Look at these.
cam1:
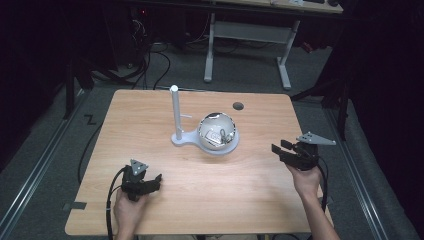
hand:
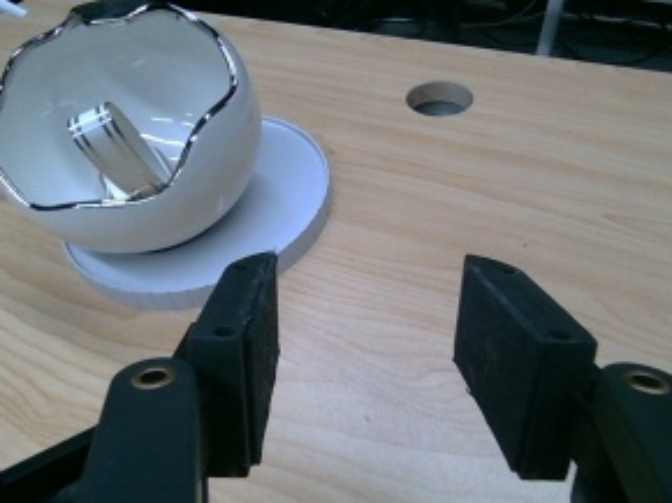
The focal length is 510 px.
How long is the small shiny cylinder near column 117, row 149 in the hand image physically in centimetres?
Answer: About 4.4 cm.
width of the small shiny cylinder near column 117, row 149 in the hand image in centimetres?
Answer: About 2.1 cm.
